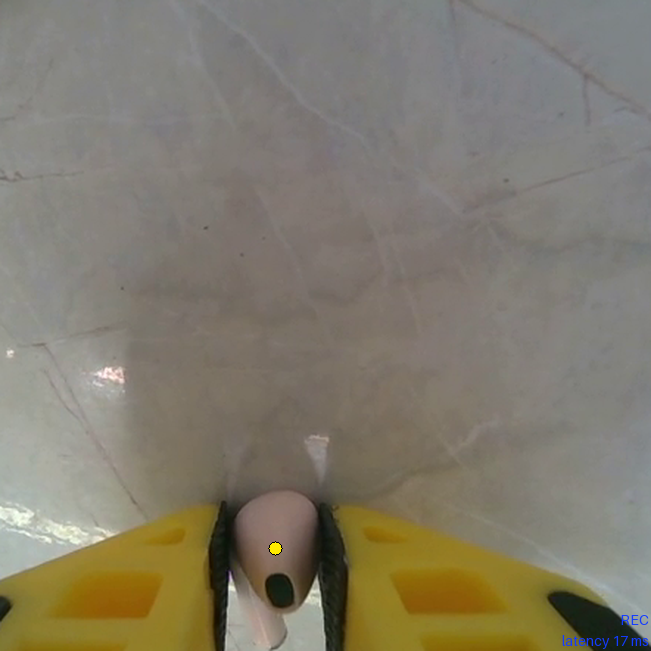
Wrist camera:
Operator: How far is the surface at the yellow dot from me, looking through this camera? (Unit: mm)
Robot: 84
